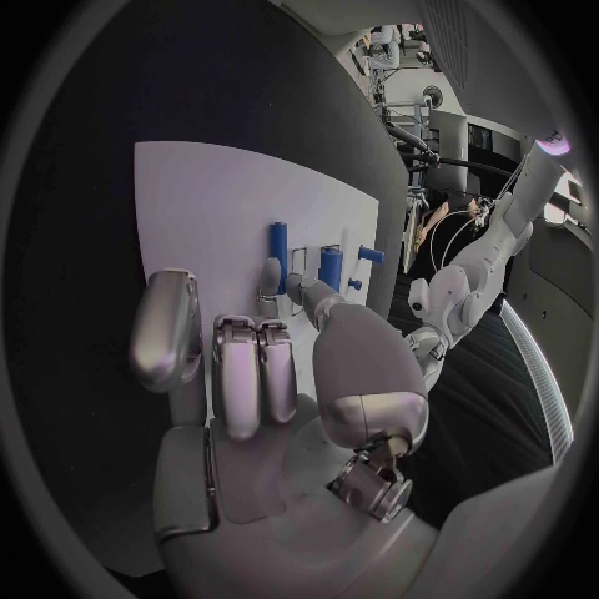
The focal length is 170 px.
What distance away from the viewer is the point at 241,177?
0.107 metres

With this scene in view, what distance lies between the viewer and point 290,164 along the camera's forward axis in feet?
0.437

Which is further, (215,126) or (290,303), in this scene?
(290,303)

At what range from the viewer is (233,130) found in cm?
9.3

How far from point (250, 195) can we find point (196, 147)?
4.9 centimetres

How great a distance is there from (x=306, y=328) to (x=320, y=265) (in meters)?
0.073

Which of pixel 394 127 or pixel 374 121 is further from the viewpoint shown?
pixel 394 127

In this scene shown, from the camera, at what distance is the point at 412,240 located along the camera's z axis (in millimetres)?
1175

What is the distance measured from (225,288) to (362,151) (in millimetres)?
277

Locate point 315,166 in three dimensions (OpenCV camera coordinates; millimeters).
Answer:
(22, -116, 161)

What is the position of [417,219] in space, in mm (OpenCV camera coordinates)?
(1123, -591, 1236)

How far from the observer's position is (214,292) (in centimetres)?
11.5

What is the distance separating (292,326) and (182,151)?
0.167 metres

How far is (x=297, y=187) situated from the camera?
0.147 m

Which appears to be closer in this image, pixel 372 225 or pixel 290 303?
pixel 290 303

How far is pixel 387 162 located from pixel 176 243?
1.485 feet

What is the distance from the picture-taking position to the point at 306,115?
134mm

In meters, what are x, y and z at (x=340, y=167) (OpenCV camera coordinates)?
(0.060, -0.141, 0.194)

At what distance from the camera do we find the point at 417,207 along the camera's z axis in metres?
1.179

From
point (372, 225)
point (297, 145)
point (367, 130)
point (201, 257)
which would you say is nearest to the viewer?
point (201, 257)

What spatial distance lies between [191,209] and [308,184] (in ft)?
0.378

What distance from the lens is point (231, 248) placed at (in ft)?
0.383

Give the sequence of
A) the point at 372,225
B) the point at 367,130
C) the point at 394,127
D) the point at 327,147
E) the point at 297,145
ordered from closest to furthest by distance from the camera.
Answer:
the point at 297,145, the point at 327,147, the point at 367,130, the point at 372,225, the point at 394,127
